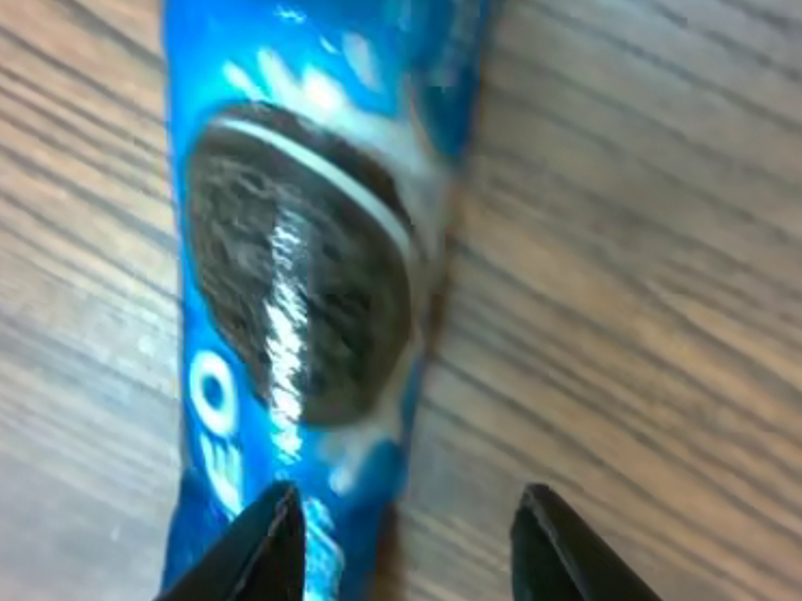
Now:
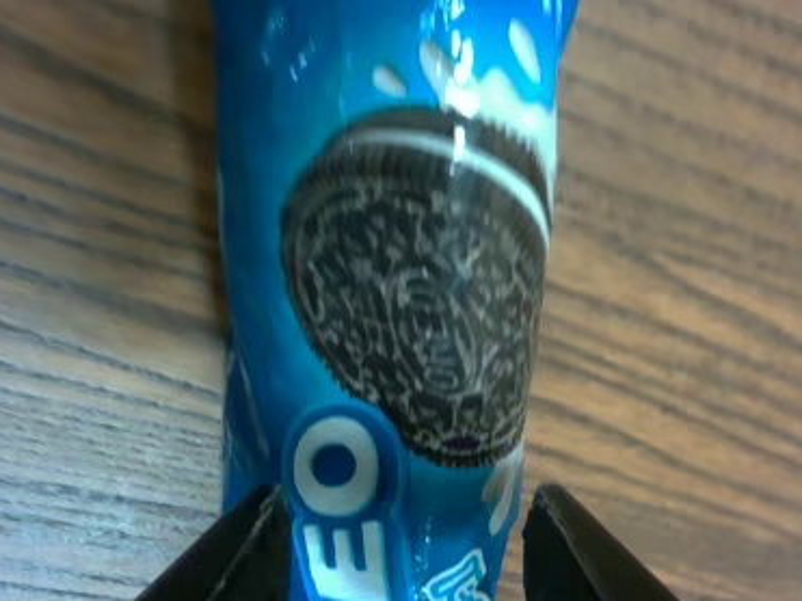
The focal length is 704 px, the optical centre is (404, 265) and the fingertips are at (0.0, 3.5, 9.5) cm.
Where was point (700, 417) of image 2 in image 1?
[683, 459]
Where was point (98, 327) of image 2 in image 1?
[111, 236]
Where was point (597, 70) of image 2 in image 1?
[588, 71]
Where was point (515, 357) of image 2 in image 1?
[346, 341]
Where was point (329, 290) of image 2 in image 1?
[201, 244]
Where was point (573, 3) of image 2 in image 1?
[446, 15]
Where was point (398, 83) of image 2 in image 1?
[246, 78]
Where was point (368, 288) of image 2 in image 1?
[220, 249]
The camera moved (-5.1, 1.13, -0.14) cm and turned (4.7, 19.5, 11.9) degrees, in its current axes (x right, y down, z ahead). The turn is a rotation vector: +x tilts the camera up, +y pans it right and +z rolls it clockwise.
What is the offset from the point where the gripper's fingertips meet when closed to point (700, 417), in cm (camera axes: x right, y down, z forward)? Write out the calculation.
Match in image 1: (683, 459)
Lens distortion: small
With the camera's turn undone = (683, 459) rotated by (-4.7, -19.5, -11.9) degrees = (472, 470)
Disparity in x = 472 - 700 = -228 px
Pixels from centre = 472 - 404 = 68 px
Depth = (focal length * move right - pixels from centre * move ahead) / disparity = (704 * (-5.1) - 68 * (-0.14)) / (-228) = (-3590.4 - (-9.52)) / (-228) = -3580.88 / (-228) = 15.7 cm
Right of the camera = (x - centre x) * depth / focal length = (700 - 404) * 15.7 / 704 = 6.6 cm
Down from the camera = (y - centre y) * depth / focal length = (417 - 265) * 15.7 / 704 = 3.4 cm
Offset = (right, down, depth) - fingertips = (6.6, 3.4, 15.7) - (0.0, 3.5, 9.5) = (6.6, -0.1, 6.2) cm
Would closing now pinch that exact spot? no
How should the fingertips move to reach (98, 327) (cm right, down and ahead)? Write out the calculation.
Match in image 1: (111, 236)
Lens distortion: small
With the camera's turn undone = (111, 236) rotated by (-4.7, -19.5, -11.9) degrees = (-225, 399)
Disparity in x = -225 - 98 = -323 px
Pixels from centre = -225 - 404 = -629 px
Depth = (focal length * move right - pixels from centre * move ahead) / disparity = (704 * (-5.1) - (-629) * (-0.14)) / (-323) = (-3590.4 - 88.06) / (-323) = -3678.46 / (-323) = 11.4 cm
Right of the camera = (x - centre x) * depth / focal length = (98 - 404) * 11.4 / 704 = -5.0 cm
Down from the camera = (y - centre y) * depth / focal length = (327 - 265) * 11.4 / 704 = 1.0 cm
Offset = (right, down, depth) - fingertips = (-5.0, 1.0, 11.4) - (0.0, 3.5, 9.5) = (-5.0, -2.5, 1.9) cm
Would closing now pinch that exact spot? no
